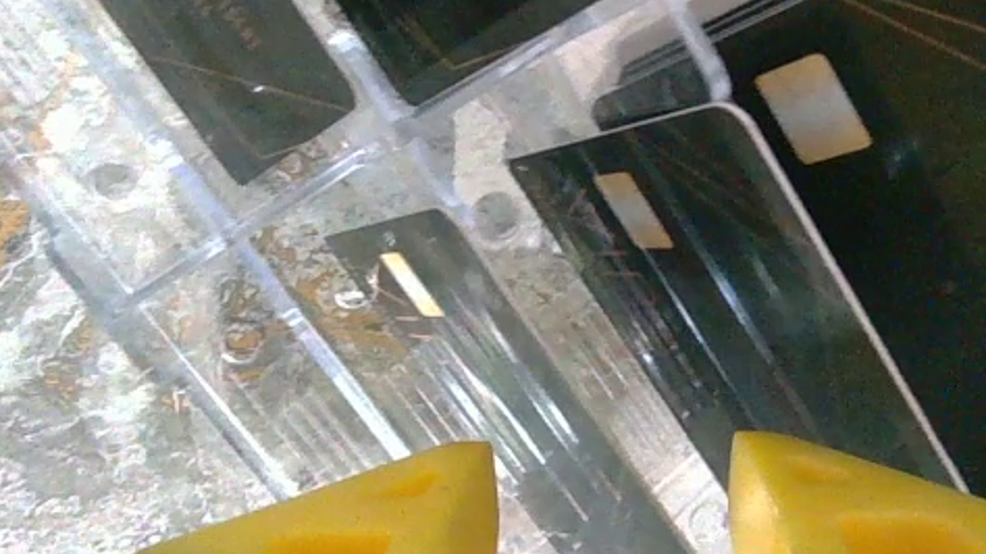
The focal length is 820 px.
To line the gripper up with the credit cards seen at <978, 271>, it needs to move 0.04 m right.
